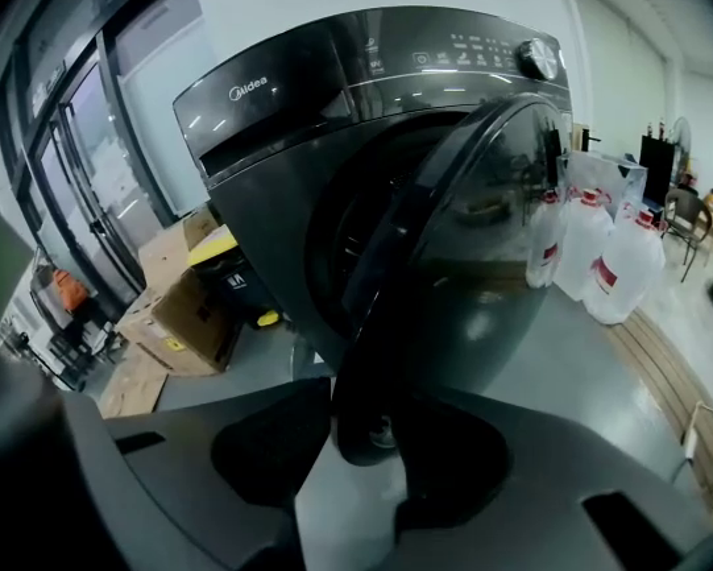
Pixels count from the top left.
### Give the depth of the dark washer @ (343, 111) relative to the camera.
About 0.166 metres.

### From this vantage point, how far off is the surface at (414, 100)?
About 0.159 metres.

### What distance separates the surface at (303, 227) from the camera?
About 0.249 metres.

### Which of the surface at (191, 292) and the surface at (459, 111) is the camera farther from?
The surface at (191, 292).

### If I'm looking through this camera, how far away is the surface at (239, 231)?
About 0.245 metres.

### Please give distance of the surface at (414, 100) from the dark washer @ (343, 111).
About 0.077 metres.

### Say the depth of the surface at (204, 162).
About 0.184 metres.

